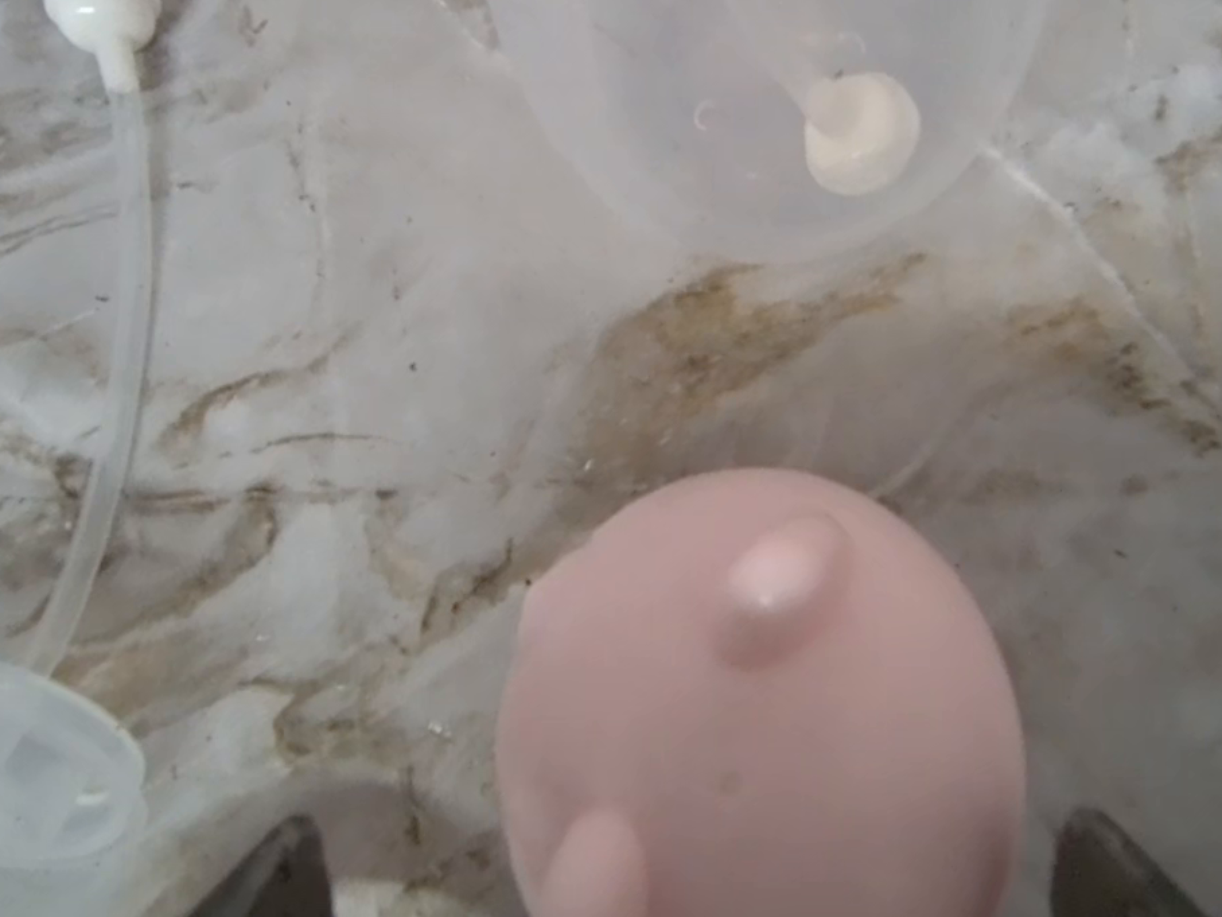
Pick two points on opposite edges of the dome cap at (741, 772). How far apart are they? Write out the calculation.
Physical size: about 5.9 cm
Edge pixels: (495, 772), (1026, 772)
Apparent size = 1026 - 495 = 531 px
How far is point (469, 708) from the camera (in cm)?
14.2
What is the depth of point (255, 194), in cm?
17.2
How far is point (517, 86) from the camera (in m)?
0.170
